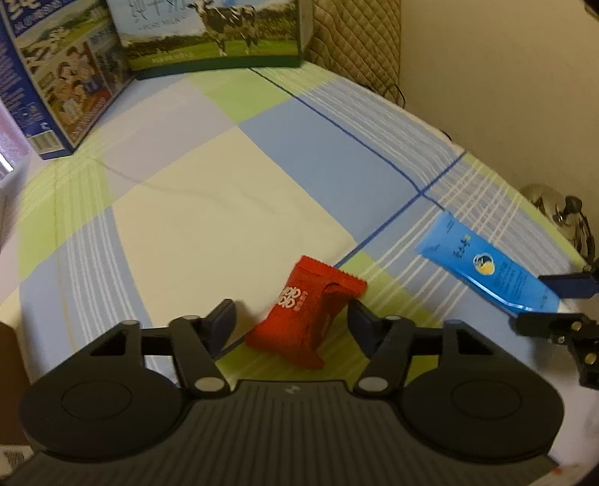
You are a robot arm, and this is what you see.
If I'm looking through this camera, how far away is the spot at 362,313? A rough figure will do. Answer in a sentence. The spot at 362,313 sits 12 cm from the camera.
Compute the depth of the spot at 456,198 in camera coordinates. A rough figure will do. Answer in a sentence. From where the picture was taken, the spot at 456,198 is about 20 cm away.
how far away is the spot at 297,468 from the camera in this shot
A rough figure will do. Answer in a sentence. In camera coordinates, the spot at 297,468 has a depth of 4 cm.
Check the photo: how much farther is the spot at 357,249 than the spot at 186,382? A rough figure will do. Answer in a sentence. The range offset of the spot at 357,249 beyond the spot at 186,382 is 12 cm.
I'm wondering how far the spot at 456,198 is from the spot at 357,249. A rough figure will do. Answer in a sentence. The 3D distance between the spot at 357,249 and the spot at 456,198 comes to 10 cm.
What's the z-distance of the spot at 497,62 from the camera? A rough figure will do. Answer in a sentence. The spot at 497,62 appears at a camera distance of 41 cm.
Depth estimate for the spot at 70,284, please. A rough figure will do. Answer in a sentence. Relative to the camera, the spot at 70,284 sits at a depth of 17 cm.
